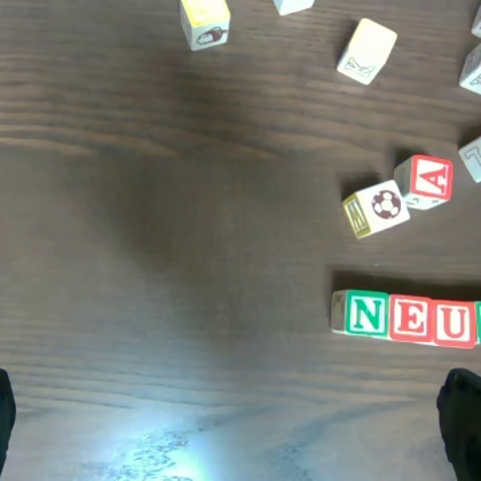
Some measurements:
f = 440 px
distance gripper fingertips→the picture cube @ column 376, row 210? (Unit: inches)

9.2

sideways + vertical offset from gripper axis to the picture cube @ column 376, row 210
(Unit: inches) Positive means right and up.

4.2, -1.6

